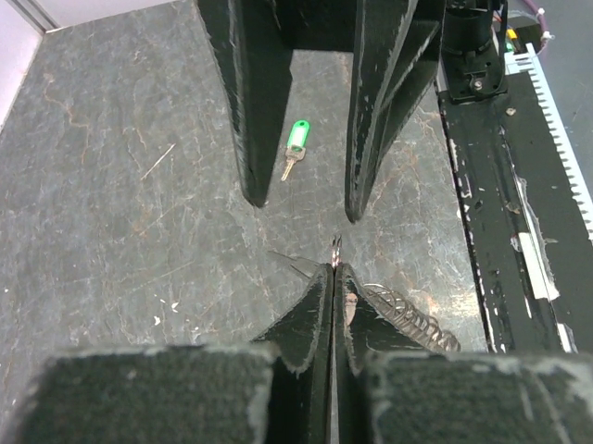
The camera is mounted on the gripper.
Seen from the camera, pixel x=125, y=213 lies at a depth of 22 in.
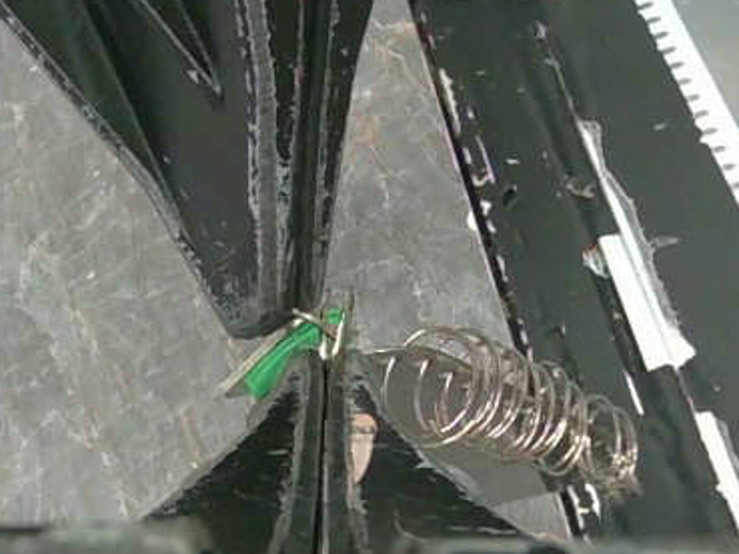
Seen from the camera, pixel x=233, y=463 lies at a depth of 4 in.
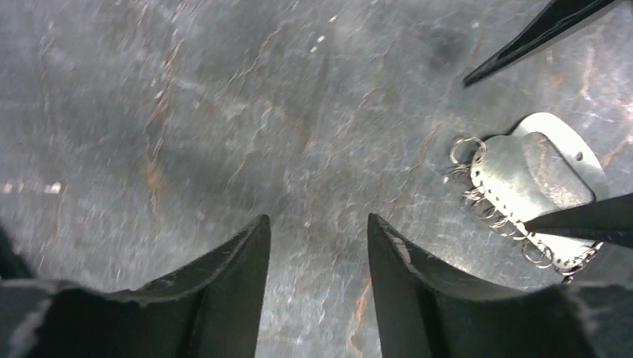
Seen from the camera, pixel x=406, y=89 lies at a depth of 8 in.
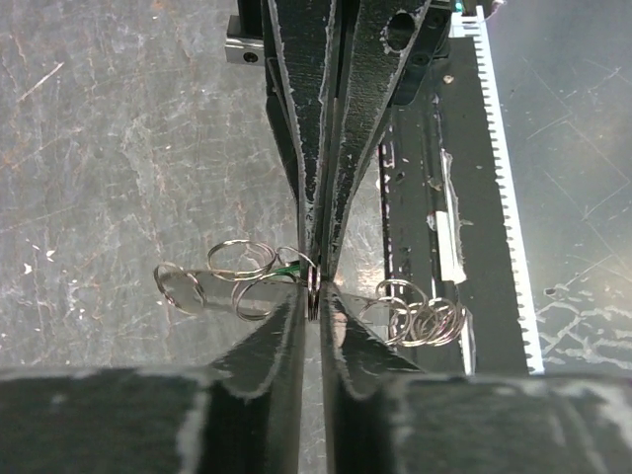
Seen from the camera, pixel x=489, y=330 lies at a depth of 15 in.
